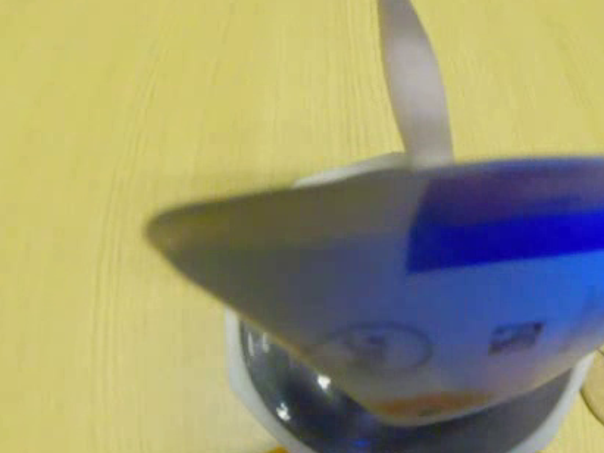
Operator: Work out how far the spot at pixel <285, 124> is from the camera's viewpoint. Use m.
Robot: approx. 0.243 m
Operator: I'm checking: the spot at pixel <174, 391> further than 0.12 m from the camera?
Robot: yes
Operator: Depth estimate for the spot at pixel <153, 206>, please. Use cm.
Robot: approx. 22.7 cm
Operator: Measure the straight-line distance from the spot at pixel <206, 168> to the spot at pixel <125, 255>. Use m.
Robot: approx. 0.063 m
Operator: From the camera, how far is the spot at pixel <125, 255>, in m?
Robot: approx. 0.216 m
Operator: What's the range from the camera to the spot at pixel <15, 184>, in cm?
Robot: approx. 24.4 cm
